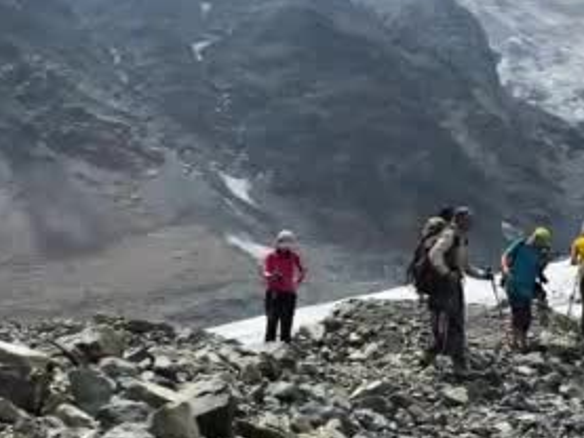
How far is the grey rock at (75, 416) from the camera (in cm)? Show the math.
Endpoints: (58, 404), (96, 427)
True size ≈ 31.1 cm
Apparent size = √((96 − 58)² + (427 − 404)²) = 44 px
Focal length ≈ 1250 px
Distance = focal length × true size ÷ apparent size = 1250 × 31.1 ÷ 44 = 883.5 cm
